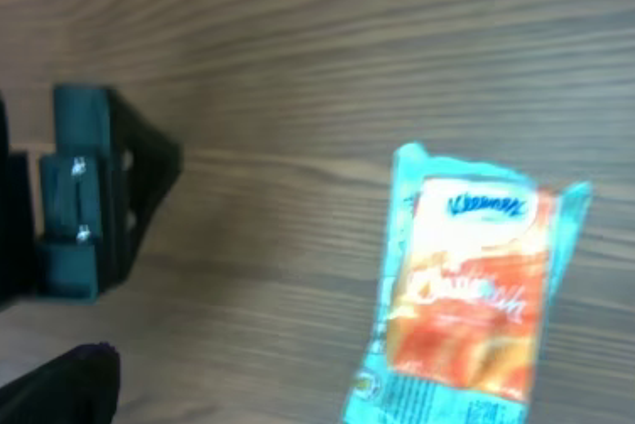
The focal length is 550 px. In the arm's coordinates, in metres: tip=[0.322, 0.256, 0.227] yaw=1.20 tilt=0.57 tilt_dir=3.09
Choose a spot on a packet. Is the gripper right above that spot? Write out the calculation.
Packet: pixel (482, 230)
Going straight down, the gripper lands at: (440, 302)
Error right in the image ≈ 0.015 m
Error up in the image ≈ 0.025 m
Image right, in the arm's axes = (cos(yaw), sin(yaw)) = (cos(1.20), sin(1.20)) = (0.362, 0.932)
Image up, in the arm's axes = (-sin(yaw), cos(yaw)) = (-0.932, 0.362)
Move = error right * image right + error up * image up = 0.015 * (0.362, 0.932) + 0.025 * (-0.932, 0.362) = (-0.018, 0.023) m
Target = tip + move = (0.322, 0.256) + (-0.018, 0.023) = (0.304, 0.279) m
Length of the move = sqrt((-0.018)^2 + 0.023^2) = 0.029 m
Lined up (within 0.02 m)? 0.029 >= 0.02, so no
